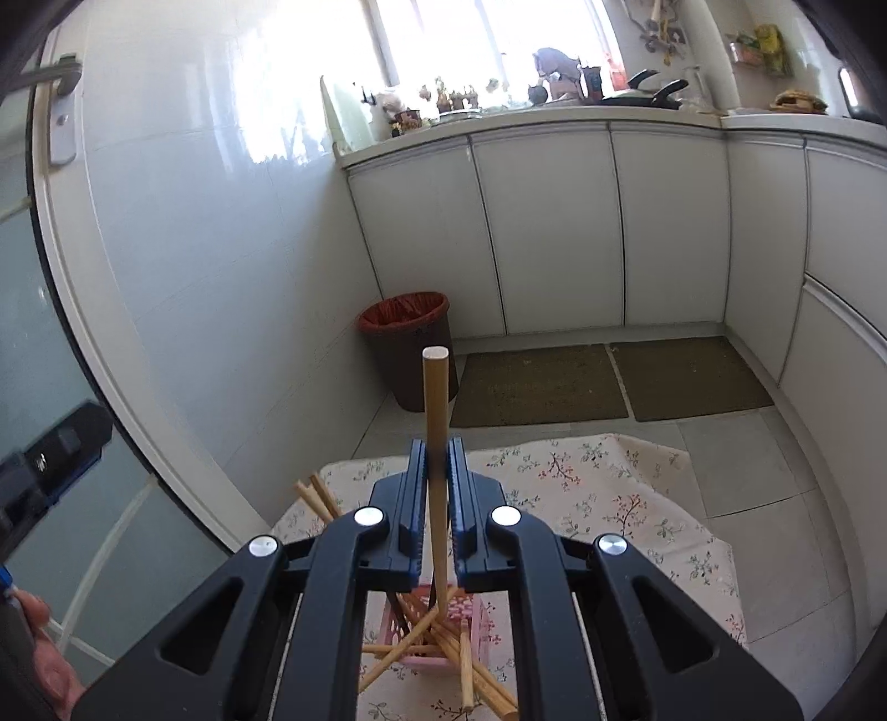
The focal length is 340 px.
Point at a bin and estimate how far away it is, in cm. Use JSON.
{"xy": [398, 326], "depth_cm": 85.0}
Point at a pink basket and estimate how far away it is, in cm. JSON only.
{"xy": [460, 604], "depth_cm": 23.6}
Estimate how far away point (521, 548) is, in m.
0.066
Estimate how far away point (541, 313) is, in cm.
104.6
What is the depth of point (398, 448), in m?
0.910
